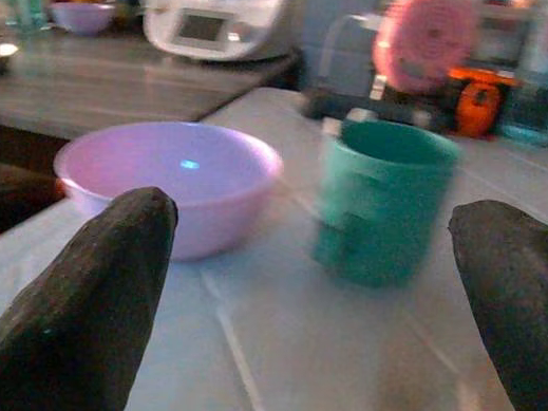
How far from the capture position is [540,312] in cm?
7.0

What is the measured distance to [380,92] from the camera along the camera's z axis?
661 mm

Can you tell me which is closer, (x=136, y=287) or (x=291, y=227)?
(x=136, y=287)

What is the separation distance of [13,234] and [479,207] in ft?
0.995

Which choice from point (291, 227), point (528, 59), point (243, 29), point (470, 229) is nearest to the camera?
point (470, 229)

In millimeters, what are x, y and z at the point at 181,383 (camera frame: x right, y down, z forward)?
(-42, 81, 200)

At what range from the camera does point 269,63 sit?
87.0cm

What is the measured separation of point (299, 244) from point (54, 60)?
27.18 inches

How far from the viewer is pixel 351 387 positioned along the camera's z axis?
0.208 m

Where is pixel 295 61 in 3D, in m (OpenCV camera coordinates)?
(0.048, -0.327, 0.968)

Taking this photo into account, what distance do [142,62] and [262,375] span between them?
2.407 ft

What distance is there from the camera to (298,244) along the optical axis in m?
0.312

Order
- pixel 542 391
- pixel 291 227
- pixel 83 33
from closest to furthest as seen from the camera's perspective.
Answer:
pixel 542 391 → pixel 291 227 → pixel 83 33

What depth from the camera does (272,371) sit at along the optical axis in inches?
8.33

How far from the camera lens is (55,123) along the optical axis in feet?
1.640

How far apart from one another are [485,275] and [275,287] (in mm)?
190

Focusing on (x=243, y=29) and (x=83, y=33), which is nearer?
(x=243, y=29)

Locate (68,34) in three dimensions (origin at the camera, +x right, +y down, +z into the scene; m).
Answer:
(-0.487, -0.405, 0.998)

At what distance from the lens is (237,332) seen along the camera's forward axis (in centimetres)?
23.2

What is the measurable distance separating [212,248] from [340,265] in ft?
0.266

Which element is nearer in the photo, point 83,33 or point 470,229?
point 470,229

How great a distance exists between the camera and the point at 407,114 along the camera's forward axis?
562mm

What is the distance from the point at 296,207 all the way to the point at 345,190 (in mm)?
120
